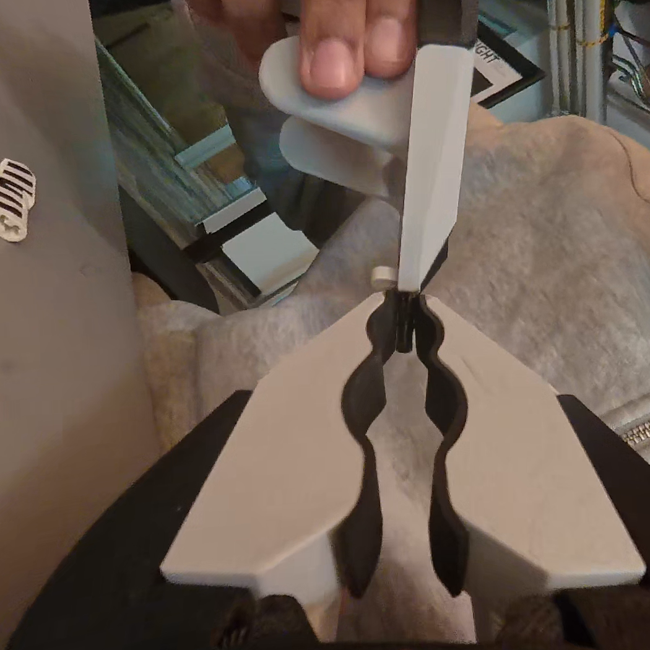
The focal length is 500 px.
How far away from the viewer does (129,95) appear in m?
4.054

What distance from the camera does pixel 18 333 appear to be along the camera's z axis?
0.503 ft

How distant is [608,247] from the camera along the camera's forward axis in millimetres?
227

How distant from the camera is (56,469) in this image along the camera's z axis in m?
0.134

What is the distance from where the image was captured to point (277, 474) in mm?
80

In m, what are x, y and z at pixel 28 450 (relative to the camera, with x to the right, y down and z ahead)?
(-0.066, 0.030, 0.130)

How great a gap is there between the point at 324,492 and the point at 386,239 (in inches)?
9.13

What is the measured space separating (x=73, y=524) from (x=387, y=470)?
0.391 feet

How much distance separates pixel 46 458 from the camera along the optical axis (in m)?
0.134

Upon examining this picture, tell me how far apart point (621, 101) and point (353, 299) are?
3.650 meters

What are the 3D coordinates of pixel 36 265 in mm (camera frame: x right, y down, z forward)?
(-88, -18, 181)

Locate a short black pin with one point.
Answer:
(402,329)

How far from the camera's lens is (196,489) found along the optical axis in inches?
3.12

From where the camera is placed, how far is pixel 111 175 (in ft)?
0.977
